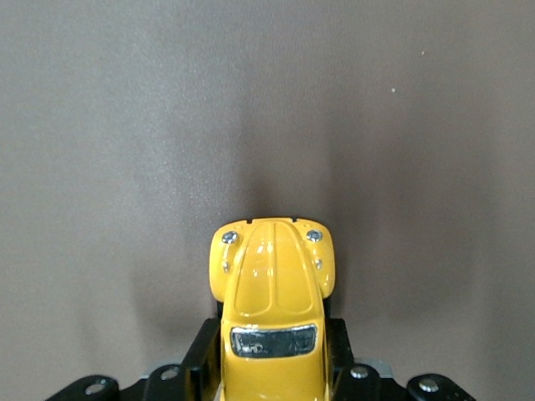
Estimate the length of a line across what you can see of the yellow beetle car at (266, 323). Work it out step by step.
Actual size ≈ 3.4 cm
Opposite edges: (221, 323), (323, 323)
Size in the image = 323 - 221 = 102 px
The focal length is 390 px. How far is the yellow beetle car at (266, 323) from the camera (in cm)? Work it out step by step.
Depth = focal length × actual size / size in the image = 390 × 3.4 / 102 = 13.0 cm
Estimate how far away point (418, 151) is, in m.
0.159
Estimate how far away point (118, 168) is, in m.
0.150
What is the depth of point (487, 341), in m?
0.172
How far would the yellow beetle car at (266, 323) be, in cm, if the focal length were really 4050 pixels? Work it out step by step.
Depth = focal length × actual size / size in the image = 4050 × 3.4 / 102 = 135.0 cm
